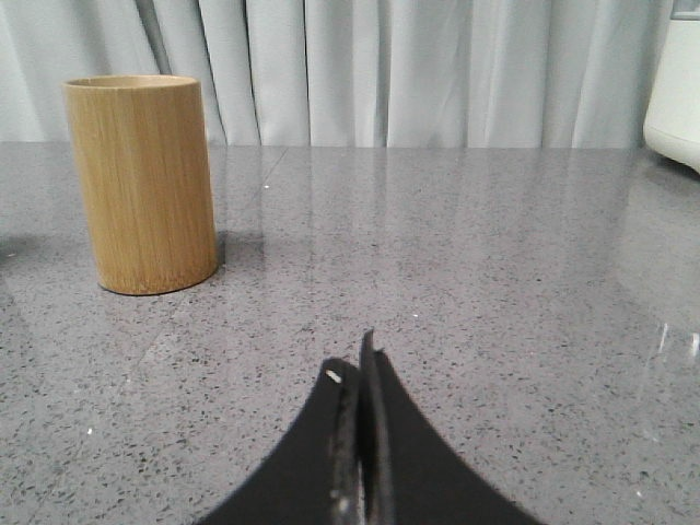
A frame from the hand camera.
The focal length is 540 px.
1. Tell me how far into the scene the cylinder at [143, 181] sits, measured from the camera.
Around 324 mm.
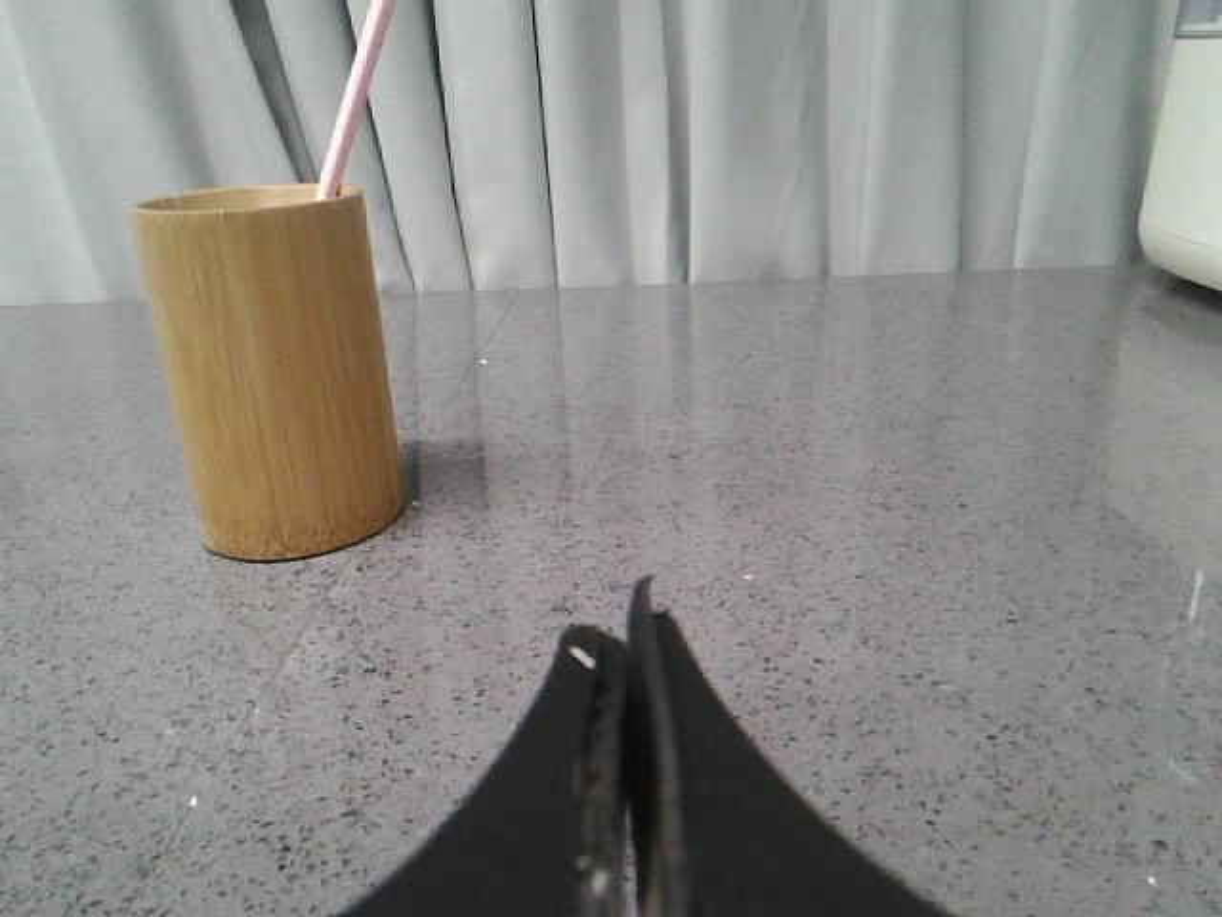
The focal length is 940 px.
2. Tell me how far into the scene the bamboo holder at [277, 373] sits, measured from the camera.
Around 332 mm.
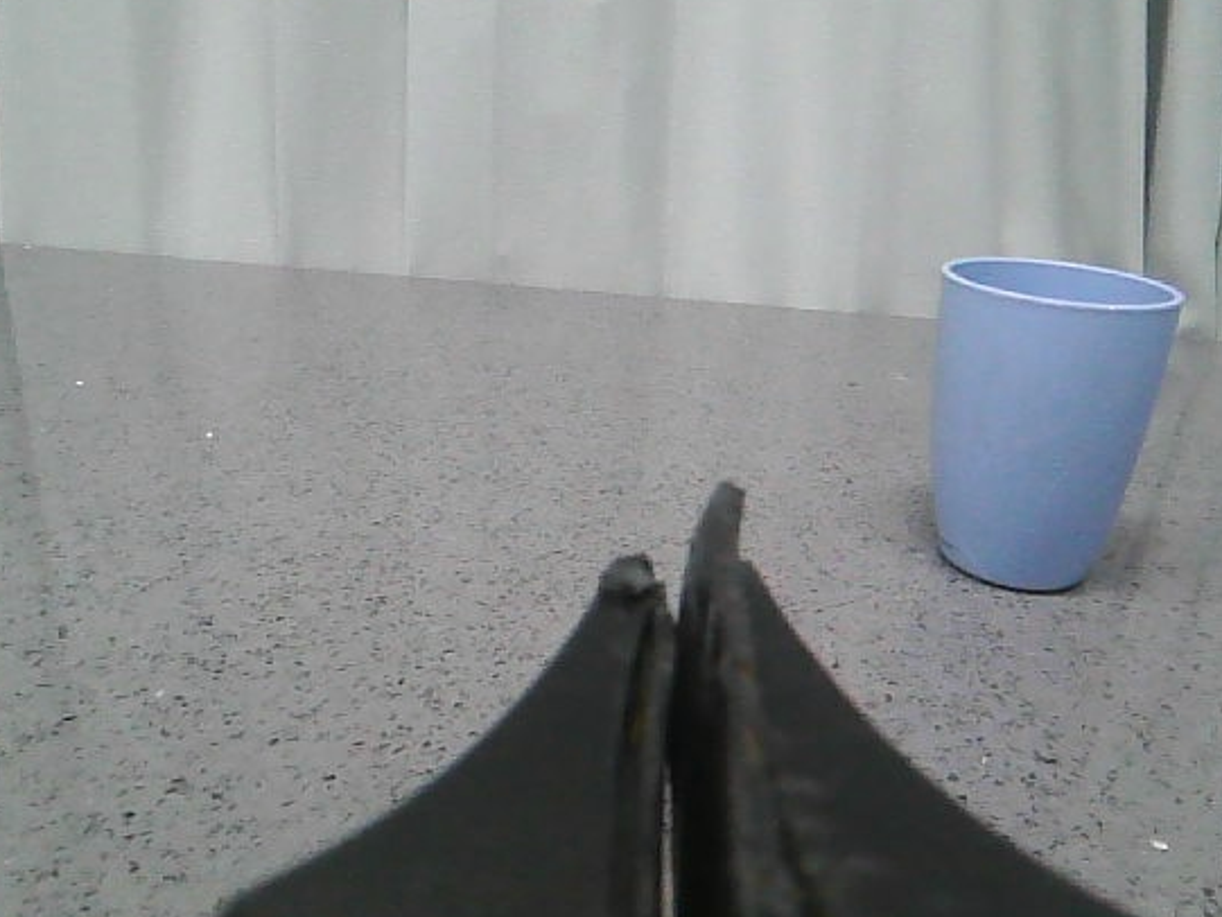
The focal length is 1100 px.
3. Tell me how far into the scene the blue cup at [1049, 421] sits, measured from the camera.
Around 356 mm.
